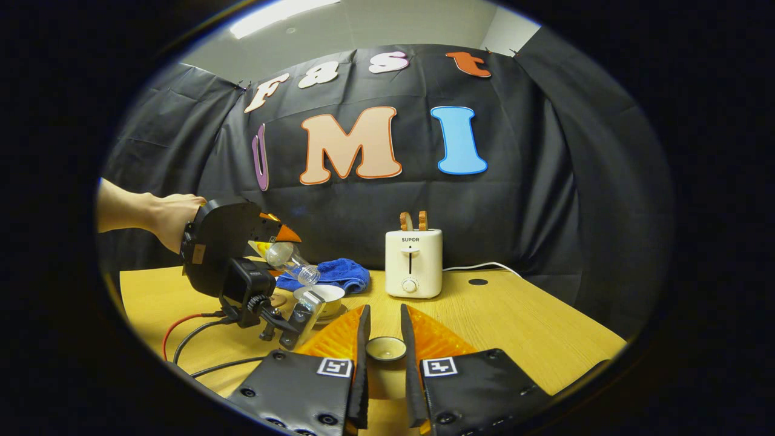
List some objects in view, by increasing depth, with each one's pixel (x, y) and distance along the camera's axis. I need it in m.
- small round bowl: [381, 349]; 0.099 m
- white bowl: [332, 295]; 0.290 m
- white toaster: [413, 257]; 0.393 m
- blue towel: [346, 274]; 0.467 m
- blue letter: [461, 157]; 0.563 m
- orange letter: [370, 135]; 0.612 m

